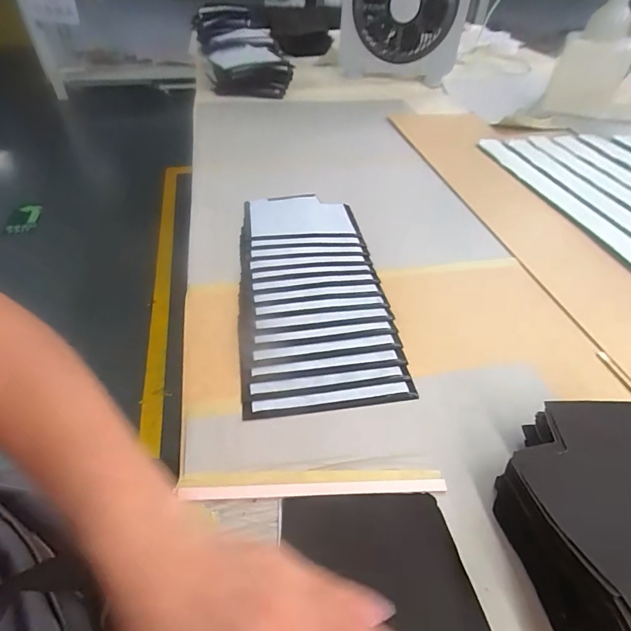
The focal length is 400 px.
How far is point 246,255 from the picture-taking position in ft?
1.820

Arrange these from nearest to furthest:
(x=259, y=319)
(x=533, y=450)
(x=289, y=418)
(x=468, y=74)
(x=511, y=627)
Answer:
(x=511, y=627) → (x=533, y=450) → (x=289, y=418) → (x=259, y=319) → (x=468, y=74)

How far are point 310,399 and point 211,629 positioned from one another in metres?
0.214

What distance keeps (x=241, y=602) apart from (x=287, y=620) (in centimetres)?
2.6

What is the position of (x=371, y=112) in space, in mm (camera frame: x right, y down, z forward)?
(140, -512, 1011)

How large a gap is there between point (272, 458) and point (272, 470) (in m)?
0.011

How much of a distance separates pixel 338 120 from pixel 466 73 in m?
0.342

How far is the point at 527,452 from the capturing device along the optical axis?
323 mm

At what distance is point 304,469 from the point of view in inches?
13.43

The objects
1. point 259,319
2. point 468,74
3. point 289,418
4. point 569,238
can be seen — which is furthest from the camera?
point 468,74

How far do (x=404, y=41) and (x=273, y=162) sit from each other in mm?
430

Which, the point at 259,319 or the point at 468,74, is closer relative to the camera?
the point at 259,319

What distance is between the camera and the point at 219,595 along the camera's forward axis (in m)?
0.204

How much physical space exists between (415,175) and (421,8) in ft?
1.273

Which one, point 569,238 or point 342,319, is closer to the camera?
point 342,319

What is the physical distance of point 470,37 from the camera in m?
1.177

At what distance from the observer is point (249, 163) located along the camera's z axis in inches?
42.44

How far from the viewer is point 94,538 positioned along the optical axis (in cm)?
21.4

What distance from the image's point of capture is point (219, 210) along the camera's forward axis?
4.007 ft

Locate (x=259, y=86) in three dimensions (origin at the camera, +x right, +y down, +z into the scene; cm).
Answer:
(-14.5, -59.0, 103.7)

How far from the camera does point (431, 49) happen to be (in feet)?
3.456

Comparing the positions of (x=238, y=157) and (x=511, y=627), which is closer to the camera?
(x=511, y=627)

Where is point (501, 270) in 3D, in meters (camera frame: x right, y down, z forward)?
(0.246, -0.060, 0.533)
